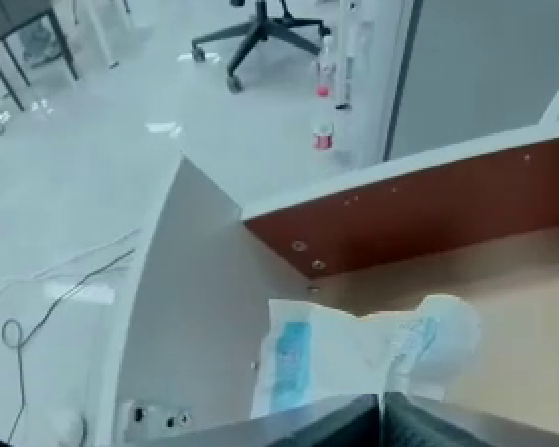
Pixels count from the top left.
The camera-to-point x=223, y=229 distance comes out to 0.221 m.
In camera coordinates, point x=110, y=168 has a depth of 1.150 m.
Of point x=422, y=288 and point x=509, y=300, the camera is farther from point x=422, y=288.
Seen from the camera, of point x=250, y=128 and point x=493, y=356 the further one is point x=250, y=128.
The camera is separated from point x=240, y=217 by 0.236 m.
